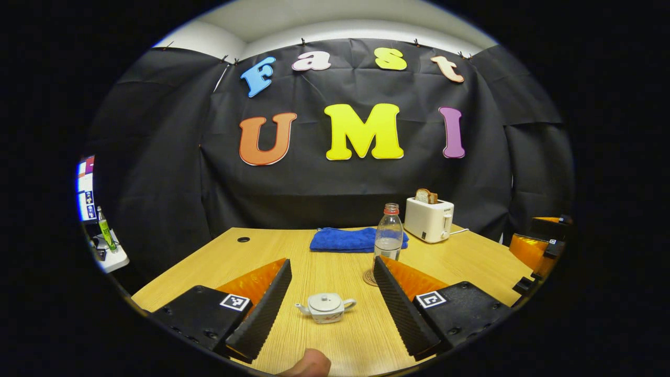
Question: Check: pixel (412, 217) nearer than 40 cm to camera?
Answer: No

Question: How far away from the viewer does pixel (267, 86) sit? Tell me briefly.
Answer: About 70.7 cm.

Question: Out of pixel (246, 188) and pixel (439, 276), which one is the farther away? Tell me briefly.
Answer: Looks like pixel (246, 188).

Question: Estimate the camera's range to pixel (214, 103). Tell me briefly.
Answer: 66.8 cm.

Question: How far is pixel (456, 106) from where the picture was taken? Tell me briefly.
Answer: Looks like 63.9 cm.

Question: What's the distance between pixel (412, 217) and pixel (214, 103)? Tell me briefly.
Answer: Best guess: 123.8 cm.

